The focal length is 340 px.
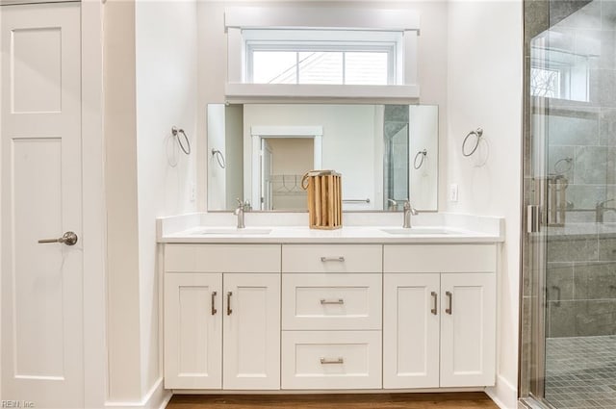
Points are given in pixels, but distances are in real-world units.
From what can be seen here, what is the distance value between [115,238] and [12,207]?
20.3 inches

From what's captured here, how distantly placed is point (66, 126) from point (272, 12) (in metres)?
1.53

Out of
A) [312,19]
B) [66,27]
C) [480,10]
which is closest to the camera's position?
[66,27]

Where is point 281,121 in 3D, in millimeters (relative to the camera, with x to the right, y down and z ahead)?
(-183, -574, 2383)

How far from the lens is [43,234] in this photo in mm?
1564

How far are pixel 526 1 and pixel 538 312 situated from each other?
4.91 ft

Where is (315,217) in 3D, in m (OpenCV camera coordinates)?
(0.05, 0.08, 2.28)

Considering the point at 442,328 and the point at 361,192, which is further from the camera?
the point at 361,192

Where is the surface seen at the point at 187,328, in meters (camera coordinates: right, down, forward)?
(-0.61, 0.63, 1.75)

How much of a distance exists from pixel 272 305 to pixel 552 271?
54.2 inches

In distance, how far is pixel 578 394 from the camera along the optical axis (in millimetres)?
1628

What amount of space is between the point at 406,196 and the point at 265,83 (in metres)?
1.27

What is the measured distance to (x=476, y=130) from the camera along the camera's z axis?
80.4 inches

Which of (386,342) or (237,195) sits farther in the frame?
(237,195)

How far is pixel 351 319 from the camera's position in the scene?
5.82 ft

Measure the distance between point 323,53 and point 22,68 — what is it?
5.70 ft

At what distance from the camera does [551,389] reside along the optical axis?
1663mm

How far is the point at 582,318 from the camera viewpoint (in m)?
1.66

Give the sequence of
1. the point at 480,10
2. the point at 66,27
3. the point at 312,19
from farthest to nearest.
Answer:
the point at 312,19, the point at 480,10, the point at 66,27

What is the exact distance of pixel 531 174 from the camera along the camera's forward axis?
1655 mm

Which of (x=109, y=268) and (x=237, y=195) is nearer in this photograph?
(x=109, y=268)

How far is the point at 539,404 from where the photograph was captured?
1648 millimetres

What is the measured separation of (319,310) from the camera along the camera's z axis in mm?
1771
